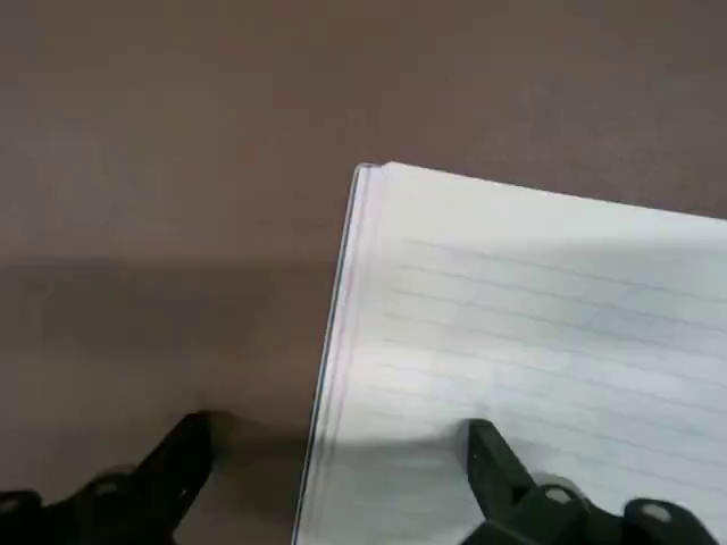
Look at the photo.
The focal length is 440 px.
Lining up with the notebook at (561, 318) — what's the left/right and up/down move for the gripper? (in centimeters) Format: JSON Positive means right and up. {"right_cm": 6.9, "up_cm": 4.1}
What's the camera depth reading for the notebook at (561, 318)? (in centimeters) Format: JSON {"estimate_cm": 13.5}
